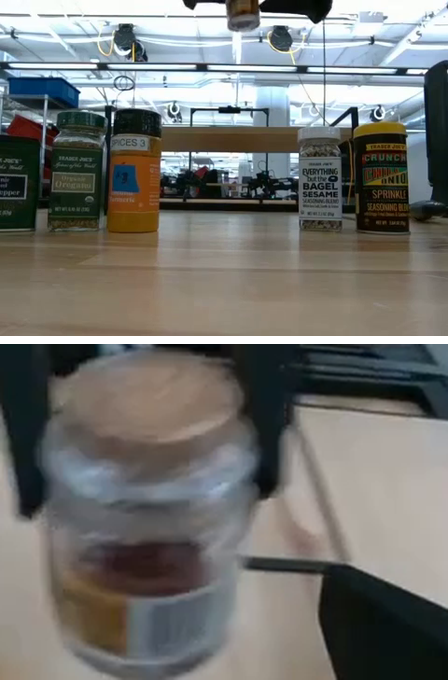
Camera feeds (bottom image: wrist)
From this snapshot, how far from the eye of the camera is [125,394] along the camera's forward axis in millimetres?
111

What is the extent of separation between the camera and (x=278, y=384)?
0.401 ft

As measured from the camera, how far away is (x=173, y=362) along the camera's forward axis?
12.0 centimetres

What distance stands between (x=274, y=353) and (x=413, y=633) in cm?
5.9

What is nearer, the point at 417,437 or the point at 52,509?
the point at 52,509

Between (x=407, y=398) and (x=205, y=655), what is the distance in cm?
62.5

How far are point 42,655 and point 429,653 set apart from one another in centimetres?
35.7

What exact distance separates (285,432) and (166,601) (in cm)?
3.8

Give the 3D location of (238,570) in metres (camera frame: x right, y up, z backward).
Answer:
(0.002, -0.011, -0.130)

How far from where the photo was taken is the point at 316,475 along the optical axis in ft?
1.201

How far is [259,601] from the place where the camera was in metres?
0.483

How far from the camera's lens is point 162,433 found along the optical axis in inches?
4.11

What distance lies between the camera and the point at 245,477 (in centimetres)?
11.5

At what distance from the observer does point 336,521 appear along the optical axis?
1.121 ft

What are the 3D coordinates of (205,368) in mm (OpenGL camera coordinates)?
(-4, 27, -120)

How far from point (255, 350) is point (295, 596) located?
1.268 ft

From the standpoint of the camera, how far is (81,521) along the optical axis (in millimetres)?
110

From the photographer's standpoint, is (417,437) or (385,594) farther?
(417,437)

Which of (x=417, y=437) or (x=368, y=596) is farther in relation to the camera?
(x=417, y=437)

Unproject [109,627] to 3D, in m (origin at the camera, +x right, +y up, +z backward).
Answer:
(-0.022, -0.022, -0.123)

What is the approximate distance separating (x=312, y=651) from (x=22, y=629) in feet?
0.656
